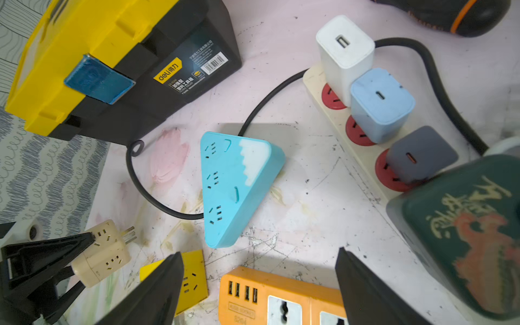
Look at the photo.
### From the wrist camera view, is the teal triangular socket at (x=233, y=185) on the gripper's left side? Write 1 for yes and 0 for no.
1

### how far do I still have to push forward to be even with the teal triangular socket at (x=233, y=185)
11.6 centimeters

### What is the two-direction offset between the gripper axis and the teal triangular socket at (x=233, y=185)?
2.9 centimeters left / 3.4 centimeters down

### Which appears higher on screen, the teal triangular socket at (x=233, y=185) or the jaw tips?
the teal triangular socket at (x=233, y=185)

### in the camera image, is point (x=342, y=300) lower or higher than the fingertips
lower

